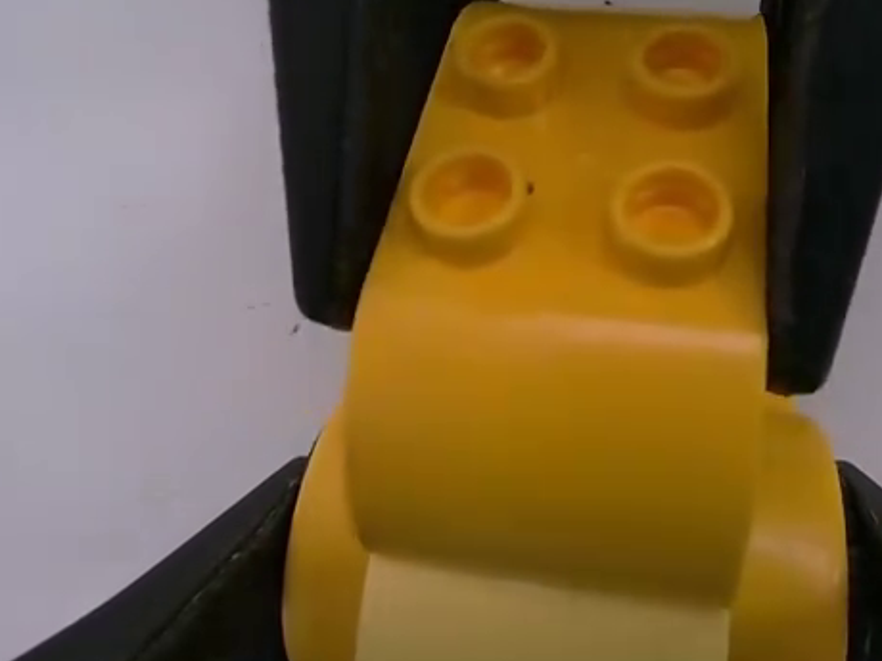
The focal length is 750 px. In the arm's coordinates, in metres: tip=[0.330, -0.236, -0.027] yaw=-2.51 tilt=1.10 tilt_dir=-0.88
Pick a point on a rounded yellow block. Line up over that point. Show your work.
Rounded yellow block: at (558, 426)
Going straight down, the gripper lands at: (559, 504)
Gap right in the picture: about 0.004 m
Gap up in the picture: about -0.006 m, after correcting for the viewing angle (in raw pixels, the point is above the landing spot)
Picture right, in the arm's axes = (cos(yaw), sin(yaw)) = (cos(-2.51), sin(-2.51)) = (-0.807, -0.590)
Picture up, in the arm's axes = (-sin(yaw), cos(yaw)) = (0.590, -0.807)
Move = gap right * picture right + gap up * picture up = 0.004 * (-0.807, -0.590) + (-0.006) * (0.590, -0.807) = (-0.007, 0.002) m
New position = tip + move = (0.330, -0.236) + (-0.007, 0.002) = (0.323, -0.234) m
Distance to move = sqrt((-0.007)^2 + 0.002^2) = 0.007 m
Lined up already (within 0.02 m)? 0.007 < 0.02, so yes
